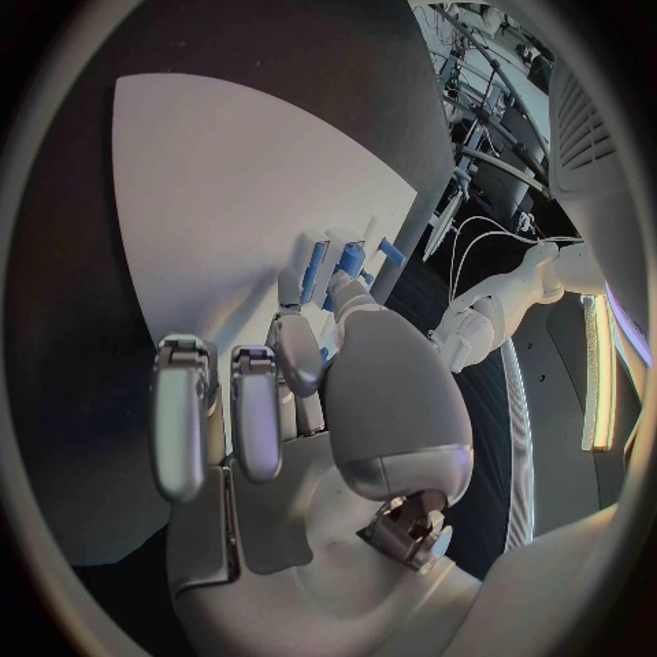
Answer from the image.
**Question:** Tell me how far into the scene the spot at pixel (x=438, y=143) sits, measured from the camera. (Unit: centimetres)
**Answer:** It's 22.8 centimetres away.

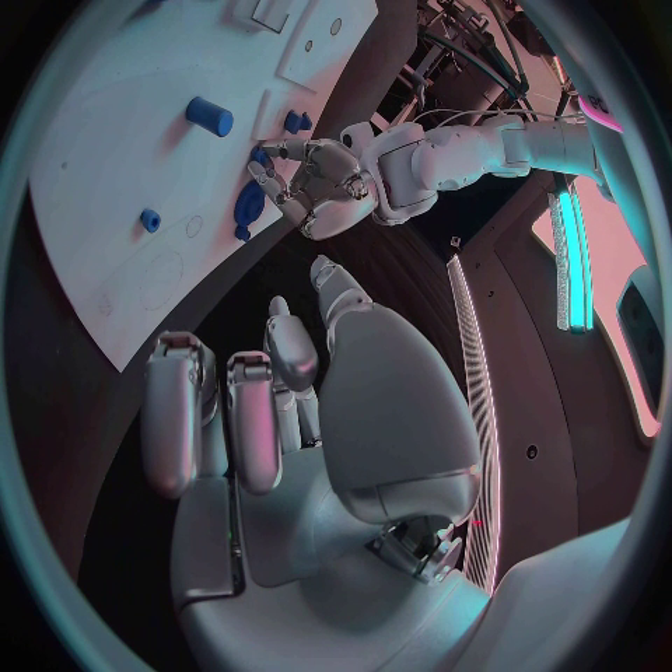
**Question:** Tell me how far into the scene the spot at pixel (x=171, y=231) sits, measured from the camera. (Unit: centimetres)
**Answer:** It's 14.3 centimetres away.

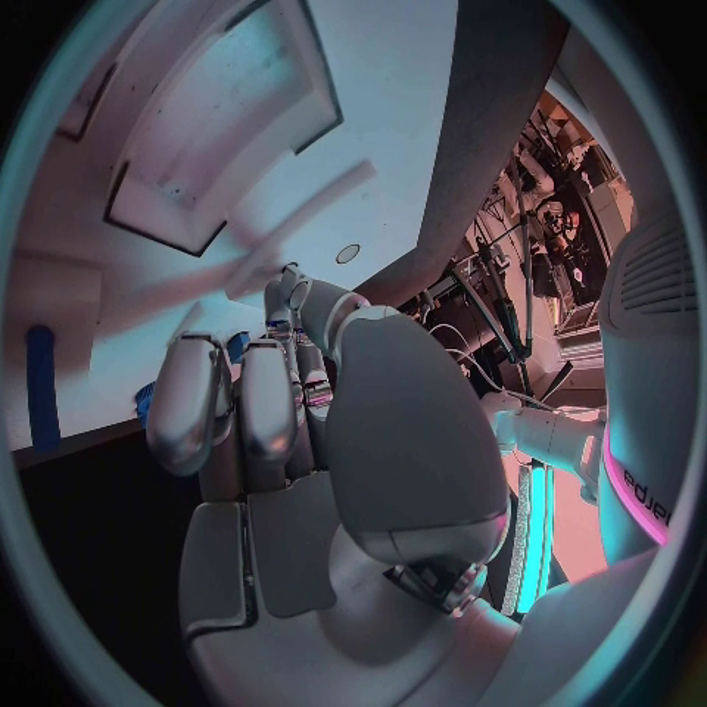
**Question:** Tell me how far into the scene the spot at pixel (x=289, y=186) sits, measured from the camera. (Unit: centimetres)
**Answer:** It's 8.0 centimetres away.

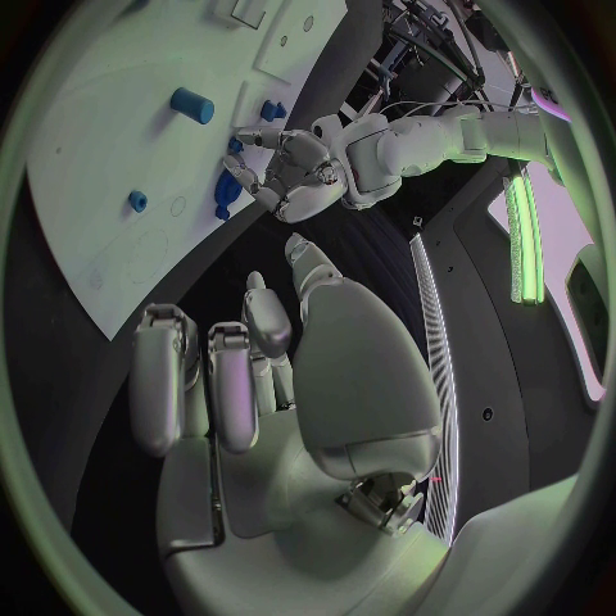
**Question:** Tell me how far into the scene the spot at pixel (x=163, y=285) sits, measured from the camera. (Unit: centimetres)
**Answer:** It's 22.3 centimetres away.

